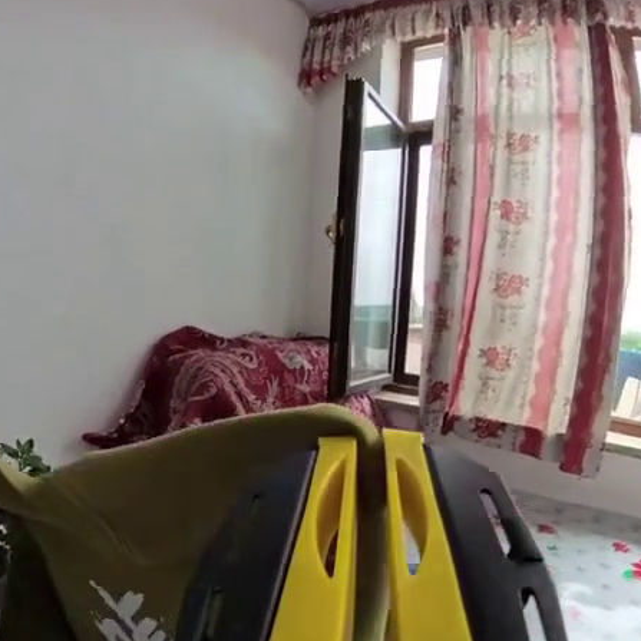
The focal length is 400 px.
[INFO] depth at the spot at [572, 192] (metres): 1.7
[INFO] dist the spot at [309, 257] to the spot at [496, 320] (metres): 1.2
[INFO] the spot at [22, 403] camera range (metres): 1.3
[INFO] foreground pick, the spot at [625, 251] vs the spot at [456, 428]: spot at [625, 251]
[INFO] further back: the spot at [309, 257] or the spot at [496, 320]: spot at [309, 257]
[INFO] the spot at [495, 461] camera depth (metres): 1.8
